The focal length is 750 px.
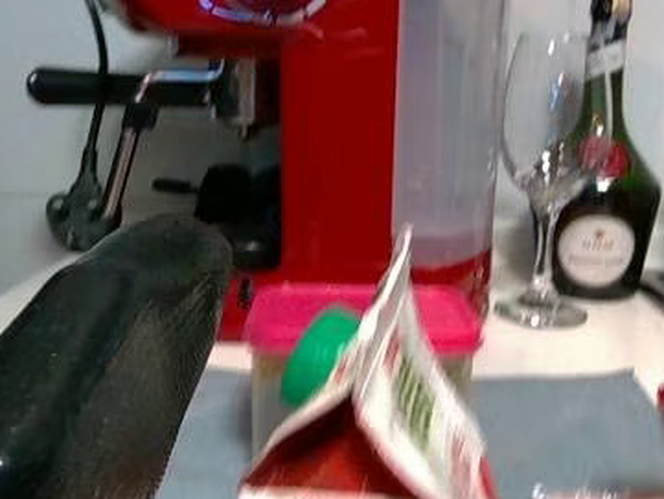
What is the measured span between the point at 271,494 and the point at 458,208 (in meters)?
0.311

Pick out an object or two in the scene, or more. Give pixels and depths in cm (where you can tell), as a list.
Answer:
- dark bottle [606,181]: 52.4 cm
- small carton [363,488]: 16.6 cm
- wine glass [543,174]
- red coffee machine [300,61]: 42.4 cm

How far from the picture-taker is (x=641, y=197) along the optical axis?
1.743 ft

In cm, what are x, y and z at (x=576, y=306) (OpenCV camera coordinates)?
(17.7, 4.1, 52.6)

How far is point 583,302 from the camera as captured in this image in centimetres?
54.5

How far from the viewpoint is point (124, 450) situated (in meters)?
0.073

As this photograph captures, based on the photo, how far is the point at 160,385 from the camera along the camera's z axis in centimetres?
8.1

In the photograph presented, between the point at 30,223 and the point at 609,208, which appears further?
the point at 30,223

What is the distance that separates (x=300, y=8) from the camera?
0.414 m

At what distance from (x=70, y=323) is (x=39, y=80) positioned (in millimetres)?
498

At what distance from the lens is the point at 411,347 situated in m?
0.191

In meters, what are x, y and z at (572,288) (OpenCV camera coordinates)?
(0.180, 0.029, 0.544)

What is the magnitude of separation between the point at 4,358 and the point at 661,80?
643 millimetres

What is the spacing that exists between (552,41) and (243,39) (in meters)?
0.219

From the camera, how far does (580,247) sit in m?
0.533

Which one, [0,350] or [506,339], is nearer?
[0,350]

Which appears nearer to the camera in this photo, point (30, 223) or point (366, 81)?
point (366, 81)

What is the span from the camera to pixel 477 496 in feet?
0.600
